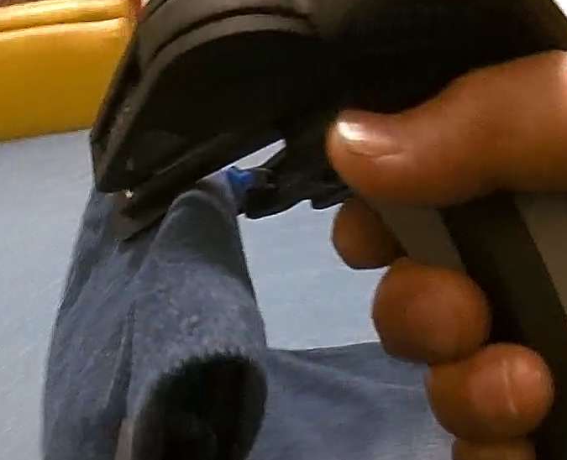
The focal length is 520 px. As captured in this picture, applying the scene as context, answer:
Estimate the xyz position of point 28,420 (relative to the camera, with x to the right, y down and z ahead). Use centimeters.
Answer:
(-20.8, 15.6, 37.2)

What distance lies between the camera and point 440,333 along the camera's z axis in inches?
3.85

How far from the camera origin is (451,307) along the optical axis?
0.10 metres

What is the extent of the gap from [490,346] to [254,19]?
0.244 ft

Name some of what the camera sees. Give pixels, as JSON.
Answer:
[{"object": "pants", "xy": [173, 342]}]

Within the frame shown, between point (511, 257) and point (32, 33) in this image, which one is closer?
point (511, 257)

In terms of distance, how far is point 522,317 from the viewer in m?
0.09

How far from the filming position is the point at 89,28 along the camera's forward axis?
4.964 ft

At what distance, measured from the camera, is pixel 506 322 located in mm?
95

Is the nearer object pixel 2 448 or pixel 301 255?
pixel 2 448

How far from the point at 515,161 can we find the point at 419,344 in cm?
4.1

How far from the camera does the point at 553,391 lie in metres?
0.09

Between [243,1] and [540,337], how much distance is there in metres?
0.08

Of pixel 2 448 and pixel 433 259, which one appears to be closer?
pixel 433 259

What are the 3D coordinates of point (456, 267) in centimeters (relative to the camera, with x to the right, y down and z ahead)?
(3.5, 0.6, 10.0)

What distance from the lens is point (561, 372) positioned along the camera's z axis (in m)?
0.09

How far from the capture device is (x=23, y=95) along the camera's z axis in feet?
4.97

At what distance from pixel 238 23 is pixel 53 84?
5.521 ft
